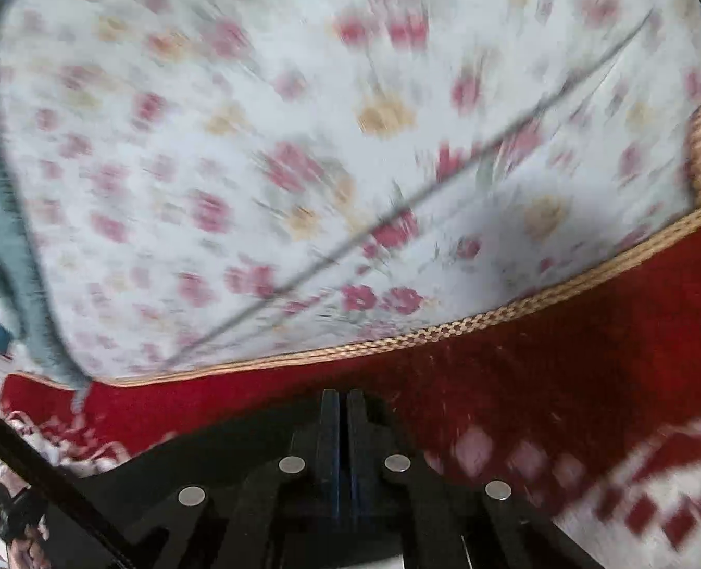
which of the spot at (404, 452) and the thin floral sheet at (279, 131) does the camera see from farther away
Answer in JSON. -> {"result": "thin floral sheet at (279, 131)"}
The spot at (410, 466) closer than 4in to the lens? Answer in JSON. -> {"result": true}
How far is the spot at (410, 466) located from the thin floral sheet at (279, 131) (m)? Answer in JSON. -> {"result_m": 0.172}
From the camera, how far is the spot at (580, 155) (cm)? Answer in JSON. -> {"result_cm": 12.1}
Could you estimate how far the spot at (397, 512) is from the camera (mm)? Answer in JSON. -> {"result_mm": 58}
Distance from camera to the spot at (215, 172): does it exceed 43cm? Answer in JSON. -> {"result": false}
